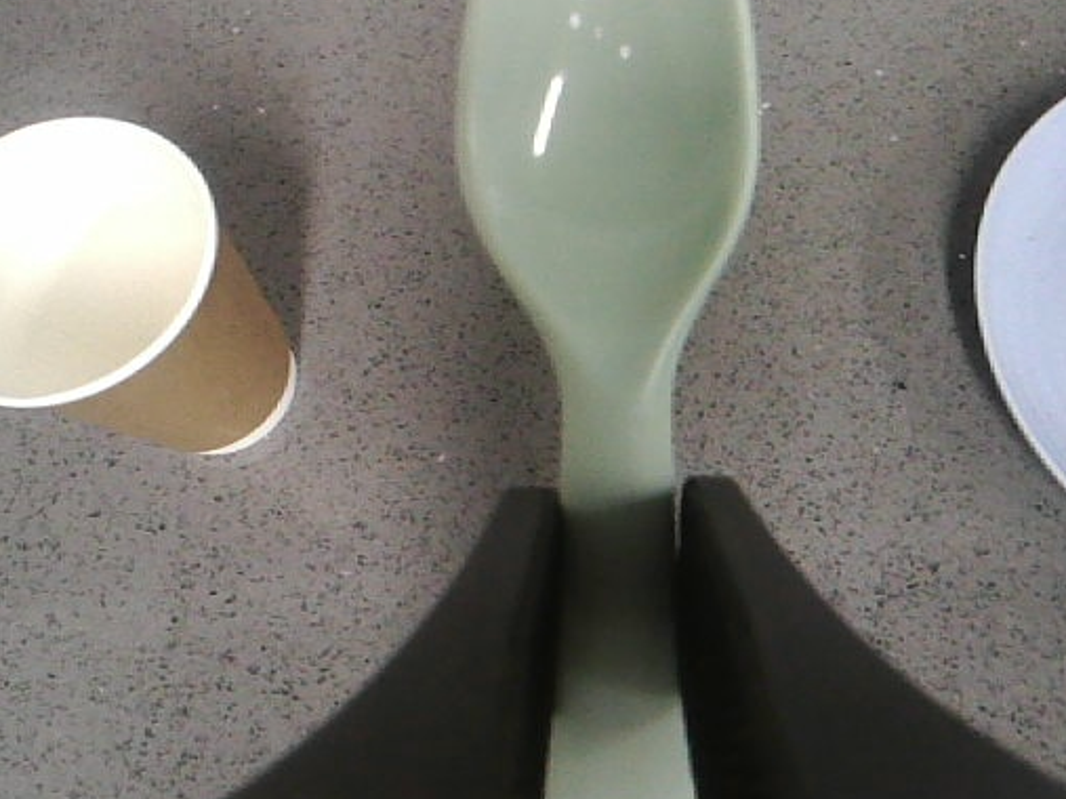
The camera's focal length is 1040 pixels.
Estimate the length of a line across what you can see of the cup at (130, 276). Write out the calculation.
True span: about 9.4 cm
Opposite edges: (130, 123), (130, 434)
Span in pixels = 434 - 123 = 311 px
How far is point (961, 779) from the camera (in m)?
0.065
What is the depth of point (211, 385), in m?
0.328
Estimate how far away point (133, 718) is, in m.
0.368
